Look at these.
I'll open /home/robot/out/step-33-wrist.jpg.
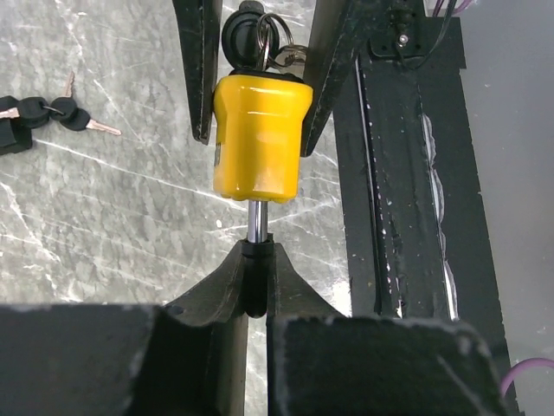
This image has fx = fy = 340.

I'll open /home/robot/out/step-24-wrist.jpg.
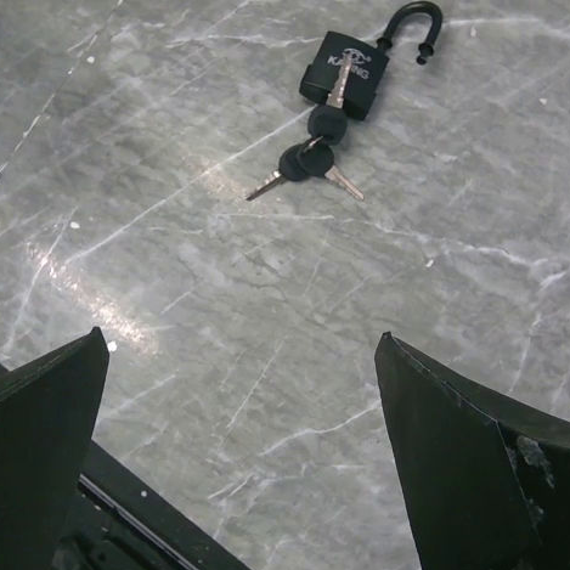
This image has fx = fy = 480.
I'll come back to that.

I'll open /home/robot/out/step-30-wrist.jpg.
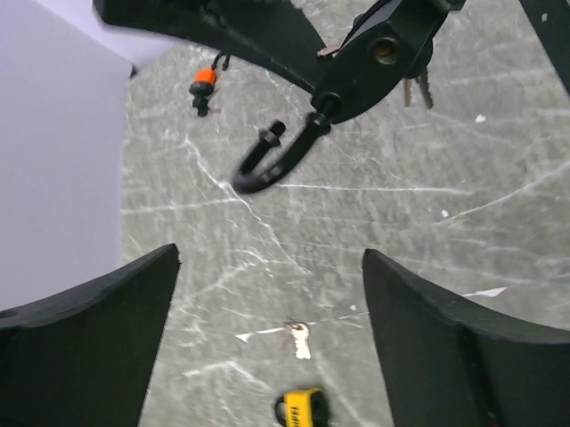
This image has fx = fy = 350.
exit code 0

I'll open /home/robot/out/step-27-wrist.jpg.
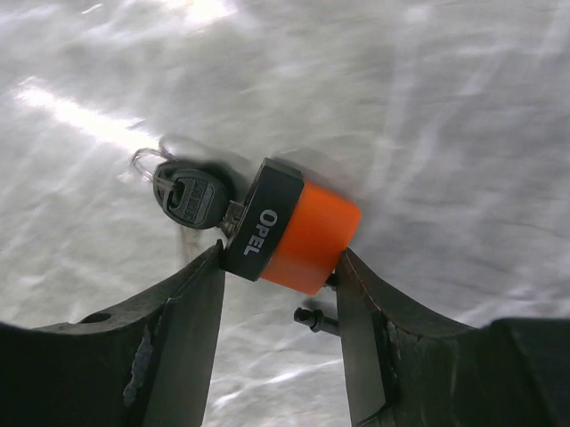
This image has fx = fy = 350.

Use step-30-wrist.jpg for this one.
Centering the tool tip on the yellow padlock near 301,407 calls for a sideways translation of 2.5 centimetres to the right.
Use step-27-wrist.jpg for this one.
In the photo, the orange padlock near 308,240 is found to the right of the gripper.
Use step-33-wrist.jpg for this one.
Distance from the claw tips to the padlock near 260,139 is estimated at 6.4 centimetres.
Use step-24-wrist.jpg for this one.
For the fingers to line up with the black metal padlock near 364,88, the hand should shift 8.5 centimetres to the right.
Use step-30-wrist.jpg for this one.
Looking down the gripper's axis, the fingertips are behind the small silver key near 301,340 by 7.0 centimetres.
